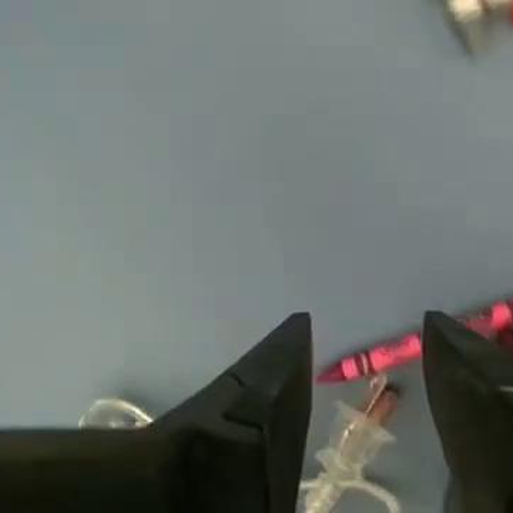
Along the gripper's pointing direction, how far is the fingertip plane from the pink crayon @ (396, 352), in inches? around 2.5 in
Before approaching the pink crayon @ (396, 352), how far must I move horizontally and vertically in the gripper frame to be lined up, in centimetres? right 1.7 cm; down 4.5 cm
